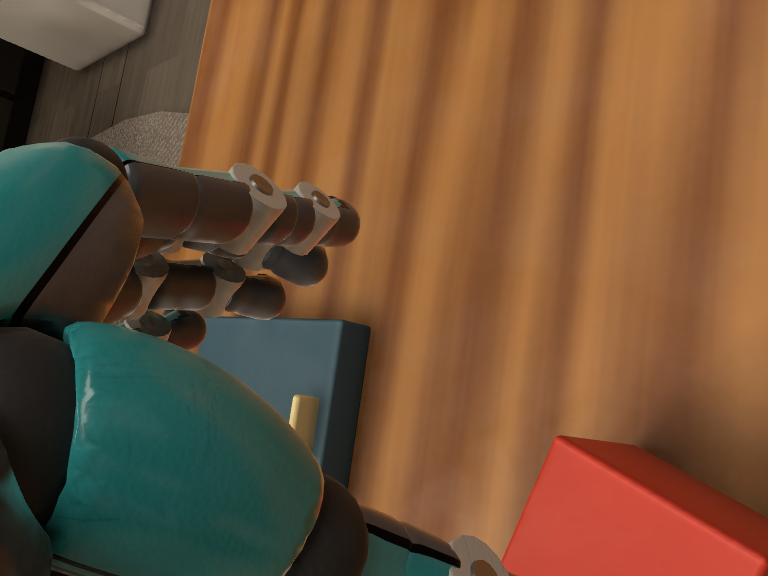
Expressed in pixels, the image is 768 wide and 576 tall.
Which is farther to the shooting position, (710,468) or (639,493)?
(710,468)

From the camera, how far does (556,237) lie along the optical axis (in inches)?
12.11

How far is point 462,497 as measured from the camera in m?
0.313

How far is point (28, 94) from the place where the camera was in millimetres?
2398

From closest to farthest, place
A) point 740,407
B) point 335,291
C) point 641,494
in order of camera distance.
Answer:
point 641,494, point 740,407, point 335,291

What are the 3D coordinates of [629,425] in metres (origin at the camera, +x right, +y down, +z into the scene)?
(0.091, 0.051, 0.268)

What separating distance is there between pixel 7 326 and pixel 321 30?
439 millimetres

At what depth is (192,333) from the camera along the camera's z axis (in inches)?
5.37

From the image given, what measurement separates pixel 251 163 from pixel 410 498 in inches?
10.35

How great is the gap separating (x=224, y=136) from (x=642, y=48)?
319 millimetres

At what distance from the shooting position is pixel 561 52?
32.7 centimetres

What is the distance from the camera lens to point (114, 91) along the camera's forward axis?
194.7cm

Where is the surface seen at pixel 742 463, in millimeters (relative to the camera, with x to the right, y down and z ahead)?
(119, 58, 238)

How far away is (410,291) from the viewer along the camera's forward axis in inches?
14.21

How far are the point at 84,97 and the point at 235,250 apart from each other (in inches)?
87.83

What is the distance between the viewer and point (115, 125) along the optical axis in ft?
6.131

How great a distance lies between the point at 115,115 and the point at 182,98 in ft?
1.177

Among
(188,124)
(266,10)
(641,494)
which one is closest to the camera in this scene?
(641,494)

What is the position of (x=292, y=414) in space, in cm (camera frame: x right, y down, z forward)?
(-4.4, 6.1, 34.8)

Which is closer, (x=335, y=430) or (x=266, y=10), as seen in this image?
(x=335, y=430)

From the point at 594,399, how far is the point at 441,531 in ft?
0.305

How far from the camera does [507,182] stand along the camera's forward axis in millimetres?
332

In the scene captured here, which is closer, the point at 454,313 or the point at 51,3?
the point at 454,313
